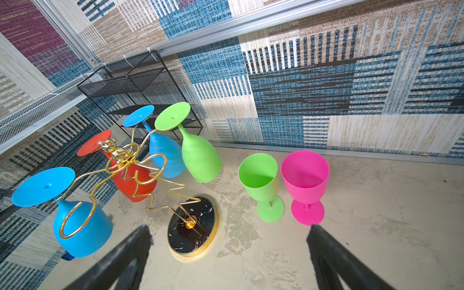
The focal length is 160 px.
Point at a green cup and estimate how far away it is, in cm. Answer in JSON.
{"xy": [258, 169], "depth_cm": 38.8}
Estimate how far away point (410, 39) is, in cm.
29.9
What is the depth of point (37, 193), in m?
0.27
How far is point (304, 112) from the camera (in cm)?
48.4
